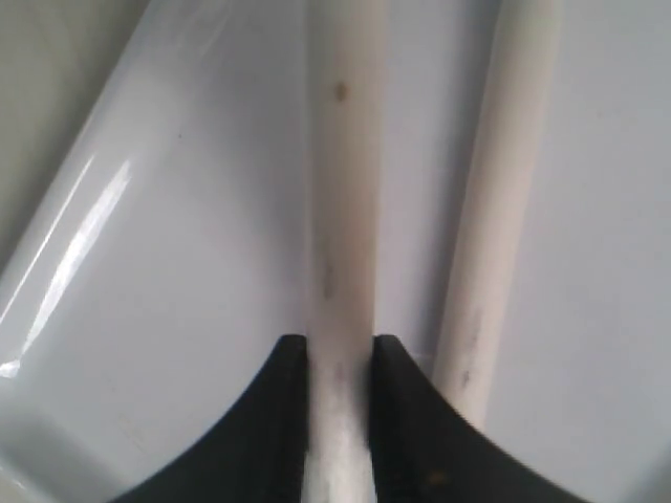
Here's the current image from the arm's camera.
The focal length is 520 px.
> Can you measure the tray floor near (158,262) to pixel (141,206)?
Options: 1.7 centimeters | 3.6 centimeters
1.7 centimeters
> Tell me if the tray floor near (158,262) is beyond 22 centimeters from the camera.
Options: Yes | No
No
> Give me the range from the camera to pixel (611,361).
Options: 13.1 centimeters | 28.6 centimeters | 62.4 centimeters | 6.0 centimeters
13.1 centimeters
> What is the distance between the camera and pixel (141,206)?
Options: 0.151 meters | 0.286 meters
0.151 meters
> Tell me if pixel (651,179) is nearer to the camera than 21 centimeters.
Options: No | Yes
Yes
